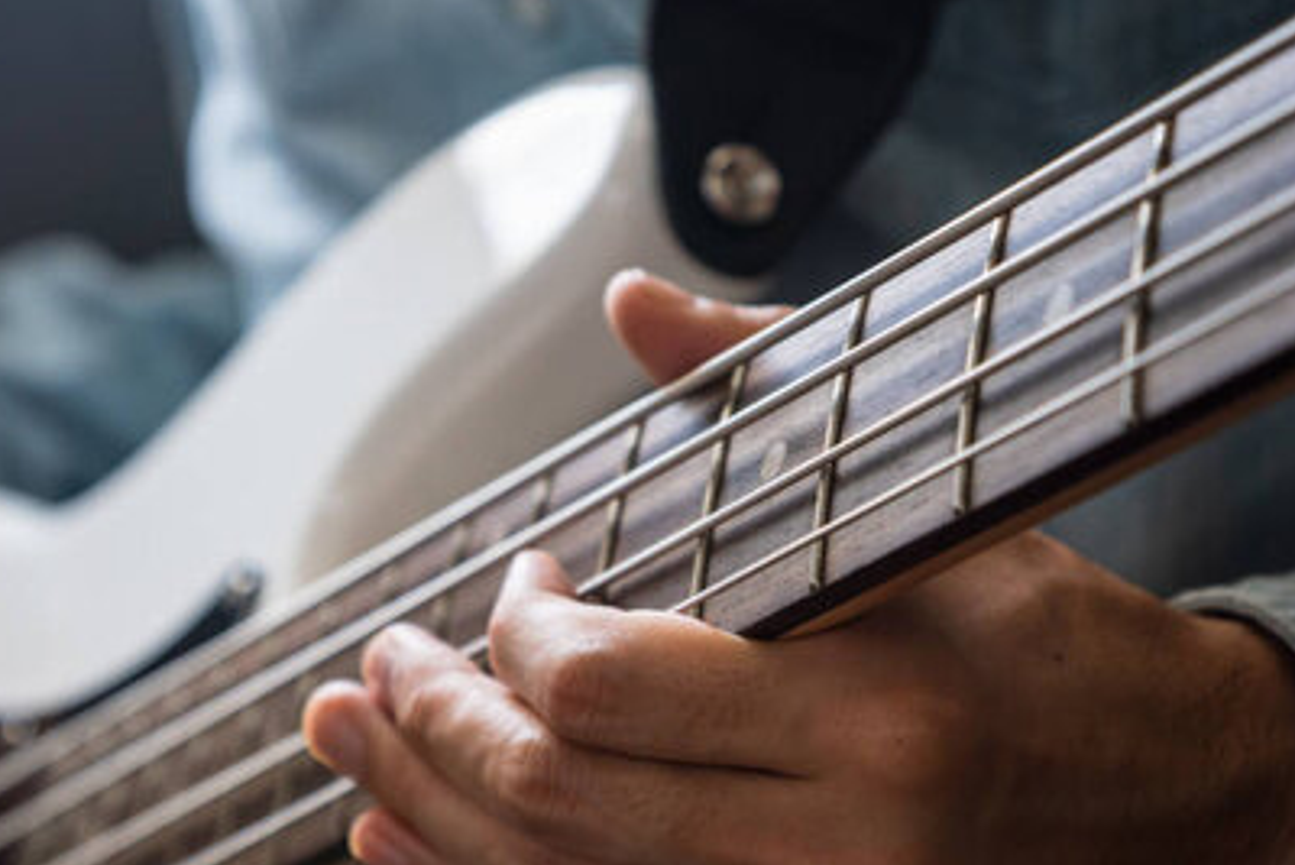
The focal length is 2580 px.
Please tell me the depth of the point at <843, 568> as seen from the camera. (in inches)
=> 16.5 inches
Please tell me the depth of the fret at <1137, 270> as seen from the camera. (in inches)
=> 15.7 inches
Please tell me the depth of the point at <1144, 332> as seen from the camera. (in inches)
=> 15.5 inches
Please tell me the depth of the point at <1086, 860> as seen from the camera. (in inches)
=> 17.0 inches
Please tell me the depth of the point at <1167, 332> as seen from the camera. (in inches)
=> 15.4 inches
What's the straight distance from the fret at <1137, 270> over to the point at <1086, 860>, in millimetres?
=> 102 millimetres
